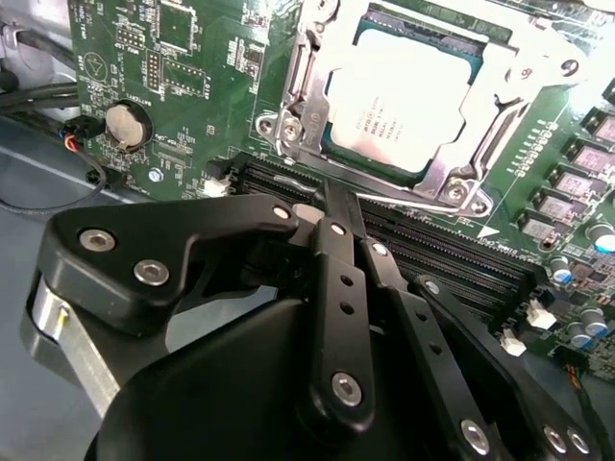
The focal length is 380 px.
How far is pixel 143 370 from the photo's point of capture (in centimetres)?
6.2

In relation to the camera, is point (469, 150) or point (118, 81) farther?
point (118, 81)

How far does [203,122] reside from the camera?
0.565 ft

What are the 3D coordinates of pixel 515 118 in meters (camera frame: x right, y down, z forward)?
(0.073, -0.038, 0.131)

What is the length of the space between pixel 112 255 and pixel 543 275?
16.2 cm

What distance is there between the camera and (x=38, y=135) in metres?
0.225

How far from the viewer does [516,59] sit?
12.1 centimetres

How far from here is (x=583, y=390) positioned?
0.543 ft

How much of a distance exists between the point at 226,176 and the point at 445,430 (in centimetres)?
13.2

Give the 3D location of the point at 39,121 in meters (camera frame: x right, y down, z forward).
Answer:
(-0.157, -0.062, 0.221)

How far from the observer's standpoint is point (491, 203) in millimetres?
153

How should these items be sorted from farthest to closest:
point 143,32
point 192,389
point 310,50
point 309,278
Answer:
point 143,32 → point 310,50 → point 309,278 → point 192,389

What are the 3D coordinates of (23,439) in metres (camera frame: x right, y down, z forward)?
(-0.085, 0.064, 0.113)

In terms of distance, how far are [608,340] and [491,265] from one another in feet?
0.220

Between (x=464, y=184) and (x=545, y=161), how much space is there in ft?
0.095

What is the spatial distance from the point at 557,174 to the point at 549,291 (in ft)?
0.159

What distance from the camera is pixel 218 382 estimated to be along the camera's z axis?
6.4 centimetres

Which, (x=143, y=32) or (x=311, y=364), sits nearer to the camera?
(x=311, y=364)

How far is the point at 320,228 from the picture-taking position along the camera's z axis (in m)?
0.118

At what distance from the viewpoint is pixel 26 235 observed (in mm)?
169

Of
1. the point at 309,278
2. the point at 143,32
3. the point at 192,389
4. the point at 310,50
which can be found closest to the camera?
the point at 192,389

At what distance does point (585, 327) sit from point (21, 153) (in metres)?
0.297
